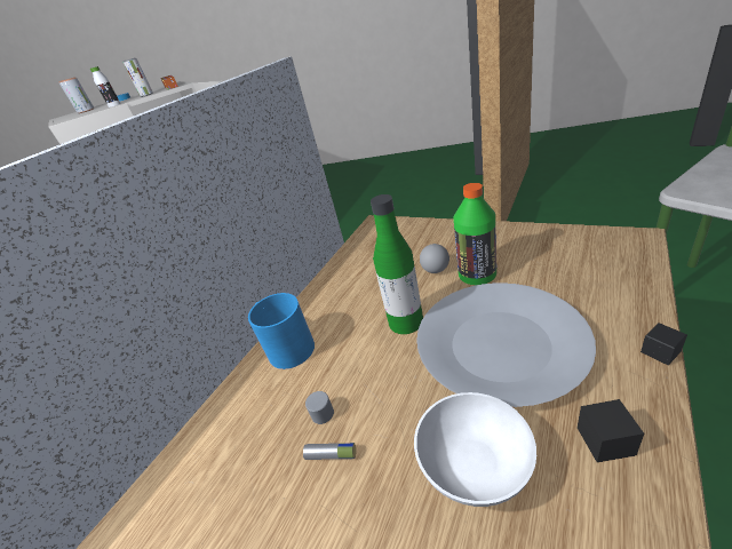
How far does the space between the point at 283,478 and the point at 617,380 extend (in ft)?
1.447

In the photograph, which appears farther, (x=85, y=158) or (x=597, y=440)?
(x=85, y=158)

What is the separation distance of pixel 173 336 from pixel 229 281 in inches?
5.85

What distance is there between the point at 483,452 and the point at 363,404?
171 millimetres

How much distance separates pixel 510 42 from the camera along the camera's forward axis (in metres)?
1.599

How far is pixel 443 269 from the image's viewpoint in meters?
0.738

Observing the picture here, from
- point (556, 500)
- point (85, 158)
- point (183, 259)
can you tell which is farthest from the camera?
point (183, 259)

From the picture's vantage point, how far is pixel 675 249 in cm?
156.0

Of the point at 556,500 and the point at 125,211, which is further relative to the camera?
the point at 125,211

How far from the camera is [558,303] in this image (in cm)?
60.0

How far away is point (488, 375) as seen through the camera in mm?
542

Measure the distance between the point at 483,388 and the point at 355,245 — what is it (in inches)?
18.98

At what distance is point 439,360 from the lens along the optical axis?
1.867 ft

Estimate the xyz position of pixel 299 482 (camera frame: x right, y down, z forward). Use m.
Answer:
(-0.082, 0.255, 0.480)

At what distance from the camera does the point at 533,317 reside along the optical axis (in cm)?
60.9

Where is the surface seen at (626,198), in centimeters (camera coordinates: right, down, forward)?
(128.0, -37.4, 192.8)

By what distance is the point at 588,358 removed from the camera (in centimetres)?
51.0

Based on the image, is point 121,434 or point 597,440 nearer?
point 597,440

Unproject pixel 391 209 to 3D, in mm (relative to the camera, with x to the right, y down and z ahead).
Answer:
(35, -88, 536)

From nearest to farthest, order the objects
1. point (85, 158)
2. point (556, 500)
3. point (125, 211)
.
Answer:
point (556, 500)
point (85, 158)
point (125, 211)

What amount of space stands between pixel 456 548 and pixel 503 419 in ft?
0.475

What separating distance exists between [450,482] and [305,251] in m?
0.665

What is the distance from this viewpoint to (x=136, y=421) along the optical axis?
2.097 ft
